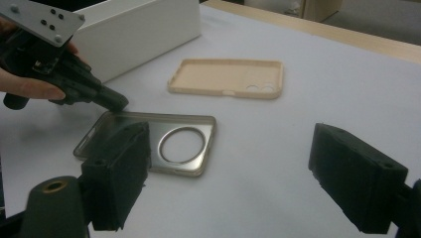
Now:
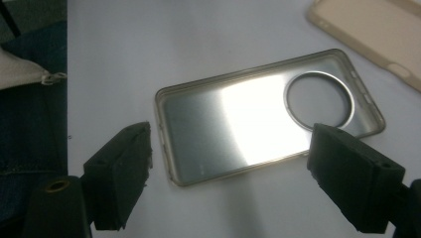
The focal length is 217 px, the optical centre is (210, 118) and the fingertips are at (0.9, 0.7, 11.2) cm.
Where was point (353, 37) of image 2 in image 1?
[196, 88]
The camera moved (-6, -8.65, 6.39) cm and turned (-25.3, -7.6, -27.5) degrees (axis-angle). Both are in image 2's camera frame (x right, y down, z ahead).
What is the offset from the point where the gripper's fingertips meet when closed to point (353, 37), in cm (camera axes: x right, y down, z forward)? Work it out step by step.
In image 1: (196, 88)
Lens distortion: small
With the camera's turn undone = (196, 88) rotated by (25.3, 7.6, 27.5) degrees = (269, -17)
Shift in x = 269 - 353 = -84 px
Pixels from centre = 269 - 210 = 59 px
Depth = (focal length · move right - pixels from centre · move ahead) / shift = (217 · (-6) - 59 · 6.39) / (-84) = (-1302 - 377.01) / (-84) = -1679.01 / (-84) = 20.0 cm
Right of the camera ≈ 13.4 cm
Down from the camera ≈ -7.6 cm
Offset = (right, down, depth) - fingertips = (13.4, -7.6, 20.0) - (0.9, 0.7, 11.2) = (12.5, -8.3, 8.8) cm
Between the fingers? no
